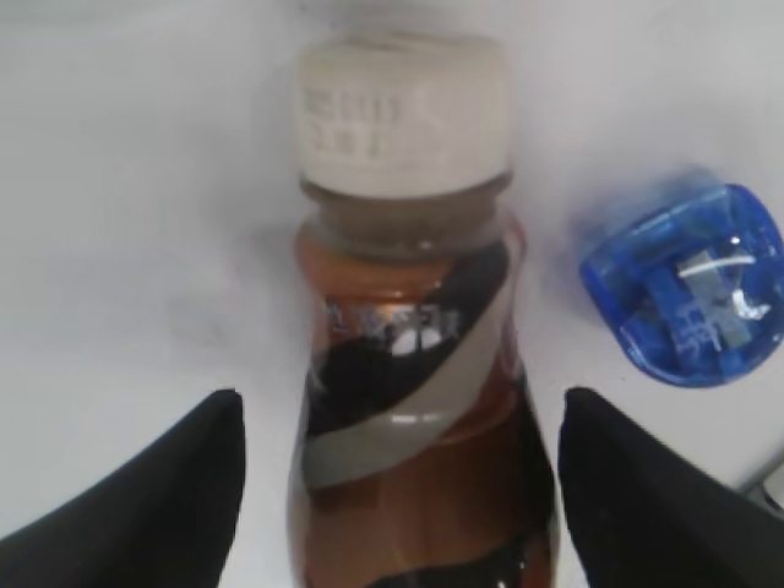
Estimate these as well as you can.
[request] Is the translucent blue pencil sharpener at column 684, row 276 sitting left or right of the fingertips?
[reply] Should be right.
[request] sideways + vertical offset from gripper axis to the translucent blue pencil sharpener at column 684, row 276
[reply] You'd move 5.3 centimetres to the right and 3.1 centimetres up.
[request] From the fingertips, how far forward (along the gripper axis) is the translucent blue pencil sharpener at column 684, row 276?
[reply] Approx. 0.7 centimetres.
